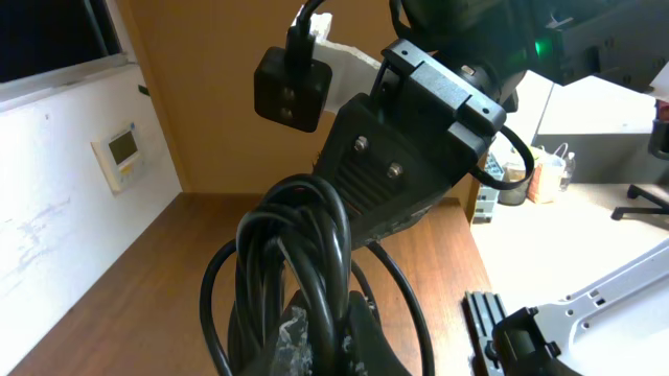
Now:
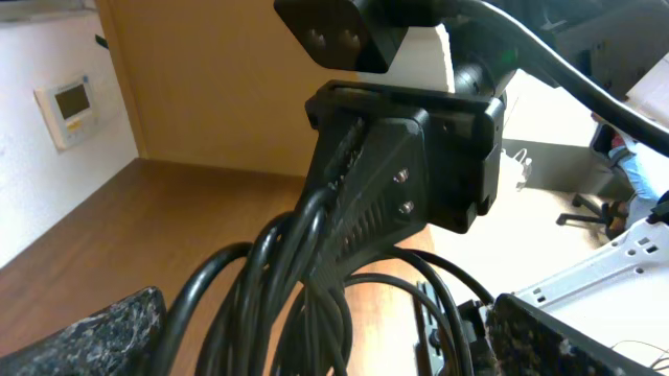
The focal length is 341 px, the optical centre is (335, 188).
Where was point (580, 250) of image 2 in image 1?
[644, 244]
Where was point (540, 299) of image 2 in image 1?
[599, 301]
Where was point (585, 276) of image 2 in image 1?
[650, 274]
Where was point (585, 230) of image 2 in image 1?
[648, 222]
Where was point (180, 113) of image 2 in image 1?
[217, 147]
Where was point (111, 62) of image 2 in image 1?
[153, 107]
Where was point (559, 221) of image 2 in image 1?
[615, 216]
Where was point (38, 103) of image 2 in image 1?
[95, 153]
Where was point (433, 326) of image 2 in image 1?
[488, 338]
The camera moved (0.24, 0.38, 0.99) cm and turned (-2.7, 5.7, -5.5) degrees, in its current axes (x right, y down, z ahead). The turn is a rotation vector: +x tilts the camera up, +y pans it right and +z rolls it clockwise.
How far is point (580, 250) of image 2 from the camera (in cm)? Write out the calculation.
In image 1: (644, 244)
Lens distortion: small
Corrected for the turn = (644, 244) rotated by (2.7, -5.7, 5.5) degrees = (580, 249)
Disparity in y = 249 - 250 = -1 px, too small to triangulate
Depth by eye ≈ 207.7 cm
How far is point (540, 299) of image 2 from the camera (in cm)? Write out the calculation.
In image 1: (599, 301)
Lens distortion: small
Corrected for the turn = (599, 301) rotated by (2.7, -5.7, 5.5) degrees = (535, 298)
Disparity in x = 535 - 540 = -5 px, too small to triangulate
Depth by eye ≈ 35.0 cm
